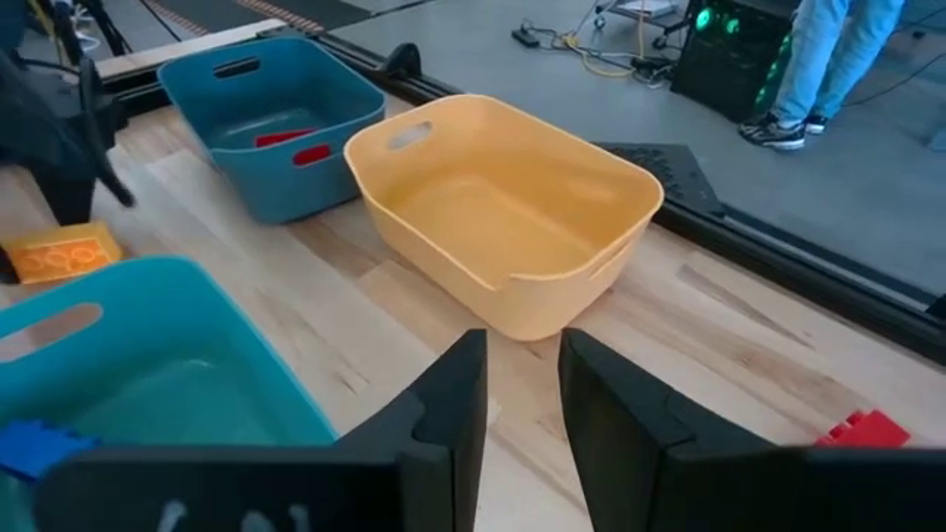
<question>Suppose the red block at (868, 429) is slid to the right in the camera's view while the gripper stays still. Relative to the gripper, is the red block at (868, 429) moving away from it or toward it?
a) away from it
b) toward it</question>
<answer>a</answer>
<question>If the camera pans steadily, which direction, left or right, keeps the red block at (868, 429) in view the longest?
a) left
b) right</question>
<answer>b</answer>
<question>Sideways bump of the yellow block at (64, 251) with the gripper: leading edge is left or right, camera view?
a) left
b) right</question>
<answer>a</answer>
